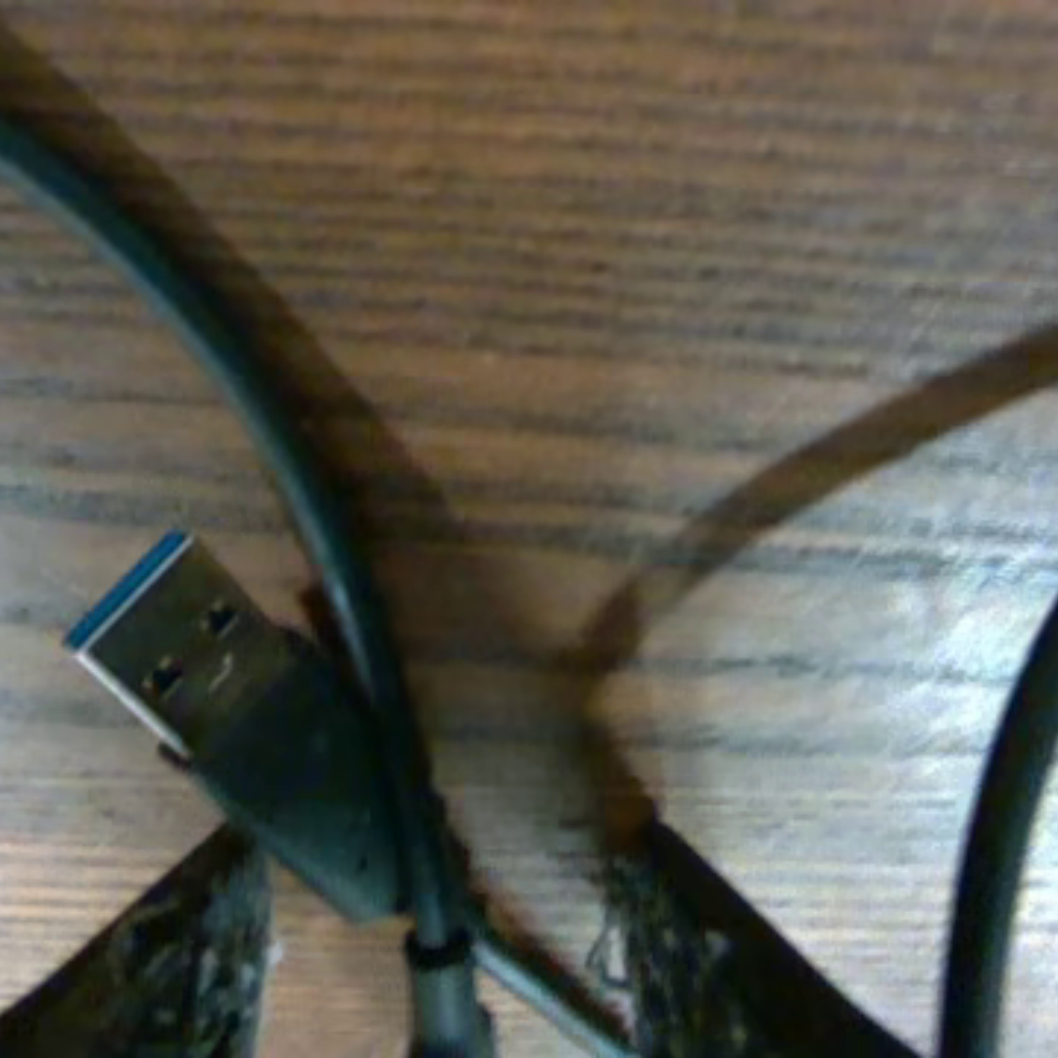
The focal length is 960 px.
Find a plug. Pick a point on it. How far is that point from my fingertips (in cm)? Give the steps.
Where the fingertips would meet: pixel (457, 868), depth ≈ 9.5 cm
Plug: pixel (224, 680), depth ≈ 7.9 cm
Forward = object depth − fingertip depth = 7.9 − 9.5 = -1.6 cm
Right of the fingertips ≈ -1.9 cm
Down from the fingertips ≈ -2.1 cm
Total distance = √(forward² + right² + down²) = √((-1.6)² + (-1.9)² + (-2.1)²) = 3.3 cm
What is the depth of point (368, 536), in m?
0.081
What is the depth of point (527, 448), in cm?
7.8
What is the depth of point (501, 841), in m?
0.096
